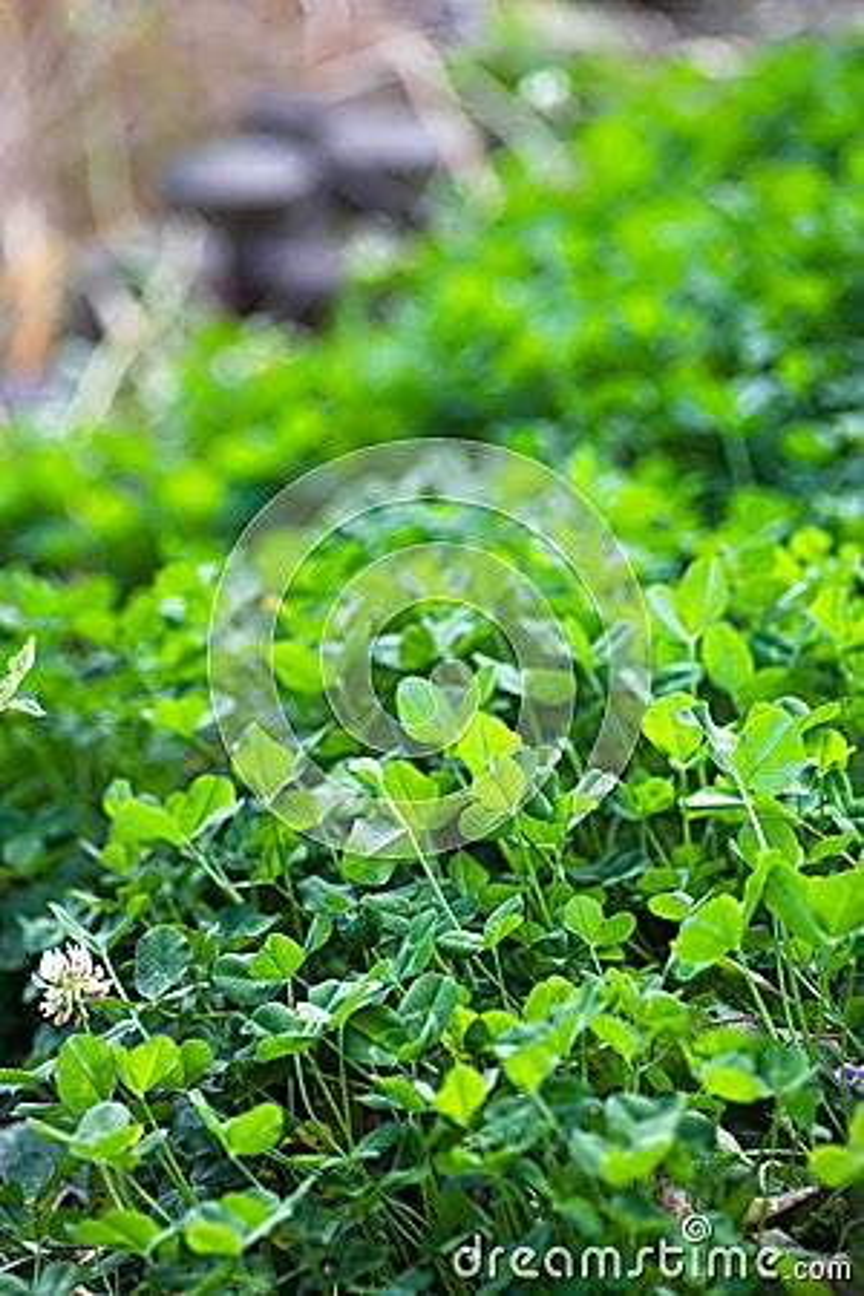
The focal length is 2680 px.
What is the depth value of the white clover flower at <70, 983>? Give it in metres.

0.644 m.

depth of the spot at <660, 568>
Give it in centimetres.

84.4 cm.

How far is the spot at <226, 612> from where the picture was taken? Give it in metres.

0.832 m.

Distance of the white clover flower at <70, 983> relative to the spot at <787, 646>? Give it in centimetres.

23.1 cm.

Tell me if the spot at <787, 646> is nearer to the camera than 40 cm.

No.

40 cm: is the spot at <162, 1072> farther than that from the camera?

Yes.

